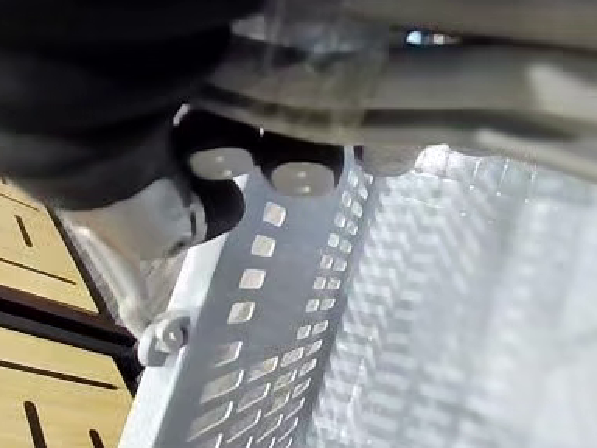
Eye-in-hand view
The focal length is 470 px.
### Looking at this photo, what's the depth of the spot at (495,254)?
321 mm

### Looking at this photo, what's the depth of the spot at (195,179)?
97 mm

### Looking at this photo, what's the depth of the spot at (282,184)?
98 mm

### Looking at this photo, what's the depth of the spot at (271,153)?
92 mm

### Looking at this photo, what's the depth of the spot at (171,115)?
73 mm

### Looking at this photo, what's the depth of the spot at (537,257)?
314 mm

